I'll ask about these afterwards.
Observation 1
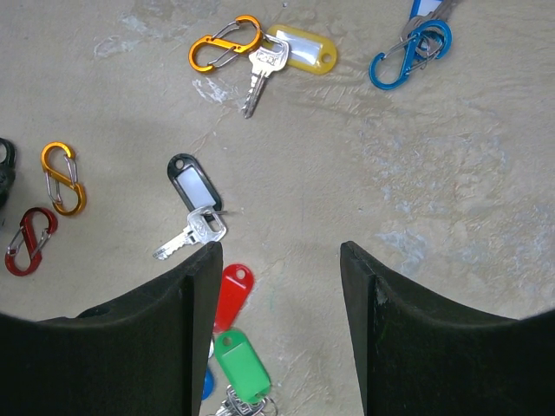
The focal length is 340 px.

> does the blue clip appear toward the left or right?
Right.
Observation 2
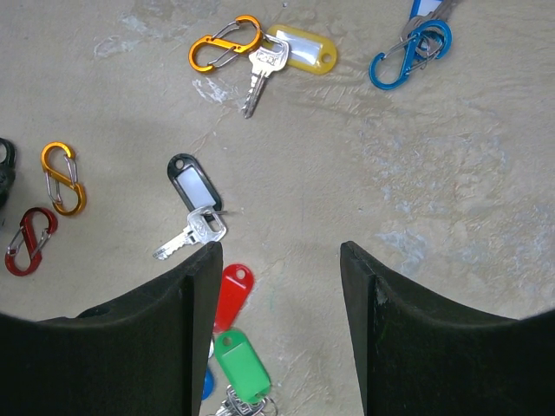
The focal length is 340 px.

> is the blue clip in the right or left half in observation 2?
Right.
